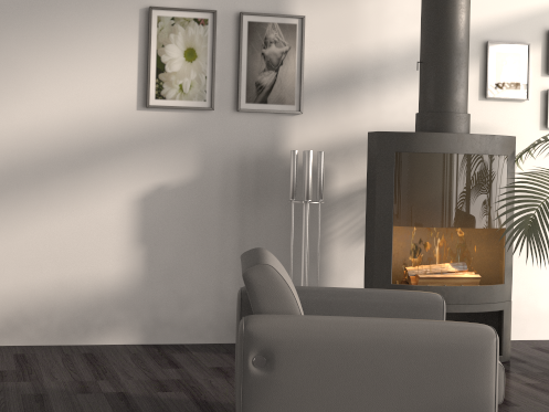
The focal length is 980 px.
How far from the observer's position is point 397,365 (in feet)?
10.6

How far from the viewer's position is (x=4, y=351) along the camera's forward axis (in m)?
5.18

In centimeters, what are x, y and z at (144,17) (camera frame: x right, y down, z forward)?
(-74, -108, 549)

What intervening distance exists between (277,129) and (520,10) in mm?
1743

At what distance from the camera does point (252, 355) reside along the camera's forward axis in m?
3.21

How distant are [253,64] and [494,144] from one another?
141 centimetres

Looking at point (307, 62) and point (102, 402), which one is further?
point (307, 62)

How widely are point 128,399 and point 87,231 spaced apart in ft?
4.66

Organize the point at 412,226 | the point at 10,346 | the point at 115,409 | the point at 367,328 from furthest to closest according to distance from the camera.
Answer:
the point at 412,226
the point at 10,346
the point at 115,409
the point at 367,328

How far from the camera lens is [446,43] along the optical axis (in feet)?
17.5

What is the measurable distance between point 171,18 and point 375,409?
3005mm

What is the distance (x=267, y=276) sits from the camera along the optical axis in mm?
3350

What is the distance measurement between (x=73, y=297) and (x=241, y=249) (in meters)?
1.01

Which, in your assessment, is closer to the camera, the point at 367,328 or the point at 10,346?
the point at 367,328

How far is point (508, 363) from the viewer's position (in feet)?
18.1

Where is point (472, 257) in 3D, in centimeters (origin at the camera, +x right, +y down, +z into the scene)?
(112, 29, 574)

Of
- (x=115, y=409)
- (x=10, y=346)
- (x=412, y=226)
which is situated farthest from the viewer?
(x=412, y=226)

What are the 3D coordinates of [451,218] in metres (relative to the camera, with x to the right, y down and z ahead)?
(0.93, 0.06, 5.30)

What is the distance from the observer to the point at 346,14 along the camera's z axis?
585cm

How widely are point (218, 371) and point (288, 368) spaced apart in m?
1.79

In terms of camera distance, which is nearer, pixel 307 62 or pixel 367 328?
pixel 367 328

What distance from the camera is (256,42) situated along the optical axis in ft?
18.6

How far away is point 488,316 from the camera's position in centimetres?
573
